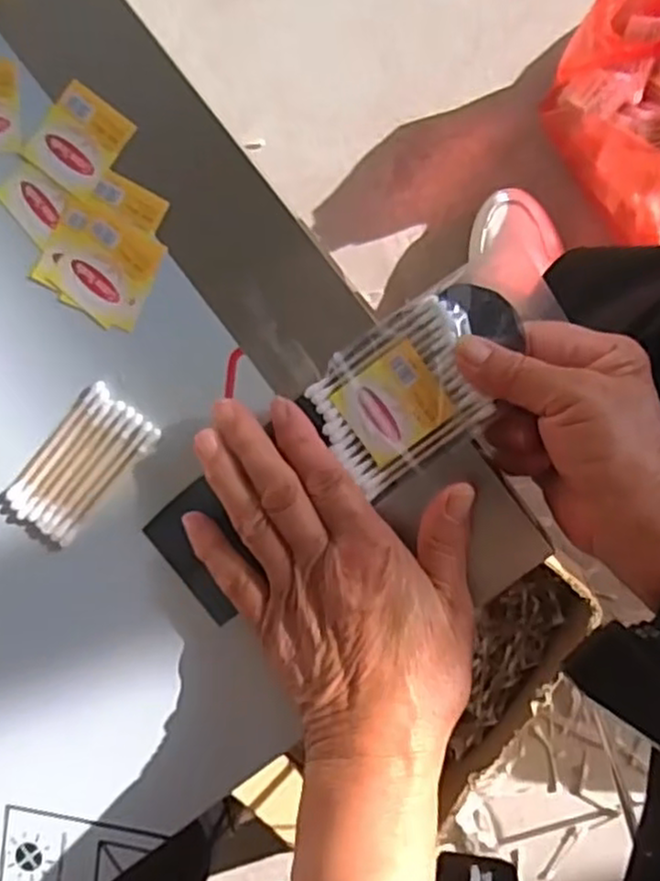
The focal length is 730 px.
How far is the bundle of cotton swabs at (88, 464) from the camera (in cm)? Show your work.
Opposite edges: (130, 404), (27, 530)
True size ≈ 7.7 cm
Apparent size = √((130 - 27)² + (530 - 404)²) = 163 px
Depth = focal length × true size / apparent size = 730 × 7.7 / 163 = 34.5 cm
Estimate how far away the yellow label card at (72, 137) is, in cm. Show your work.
Opposite edges: (107, 102), (49, 177)
True size ≈ 4.4 cm
Apparent size = √((107 - 49)² + (177 - 102)²) = 95 px
Depth = focal length × true size / apparent size = 730 × 4.4 / 95 = 33.8 cm
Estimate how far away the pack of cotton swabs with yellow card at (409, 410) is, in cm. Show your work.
Opposite edges: (317, 416), (463, 317)
True size ≈ 7.8 cm
Apparent size = √((463 - 317)² + (416 - 317)²) = 176 px
Depth = focal length × true size / apparent size = 730 × 7.8 / 176 = 32.4 cm
